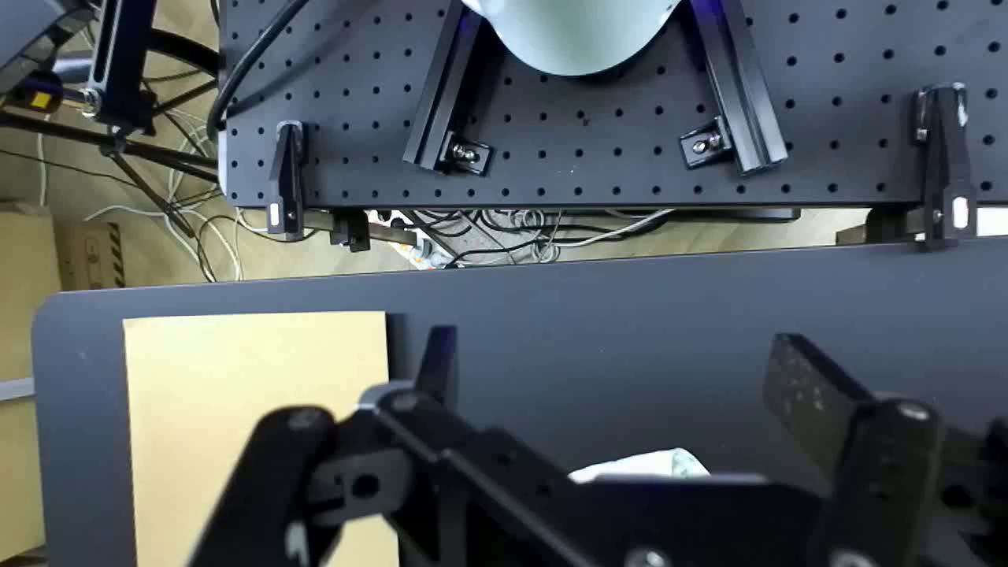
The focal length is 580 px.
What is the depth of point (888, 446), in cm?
9.7
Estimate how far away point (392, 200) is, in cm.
54.0
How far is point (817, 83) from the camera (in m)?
0.42
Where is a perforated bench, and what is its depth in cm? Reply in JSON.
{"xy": [582, 150], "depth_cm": 48.5}
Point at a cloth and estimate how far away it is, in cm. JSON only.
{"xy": [629, 466], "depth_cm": 45.5}
